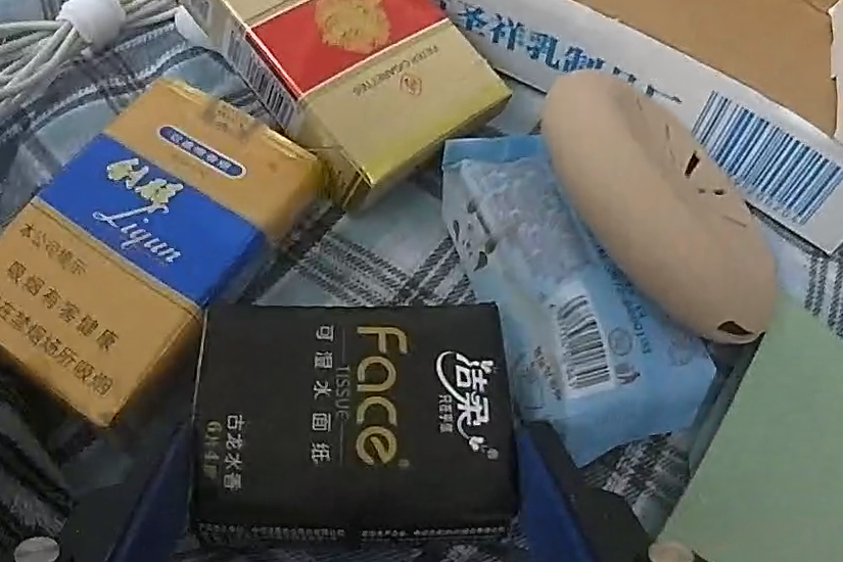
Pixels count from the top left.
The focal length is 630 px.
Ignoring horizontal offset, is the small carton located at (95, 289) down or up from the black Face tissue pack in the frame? up
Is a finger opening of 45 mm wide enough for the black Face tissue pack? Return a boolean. false
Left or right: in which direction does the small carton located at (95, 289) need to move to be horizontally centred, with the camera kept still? right
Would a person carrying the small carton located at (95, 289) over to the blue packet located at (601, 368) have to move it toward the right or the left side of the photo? right
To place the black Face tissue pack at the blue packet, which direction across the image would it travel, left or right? right
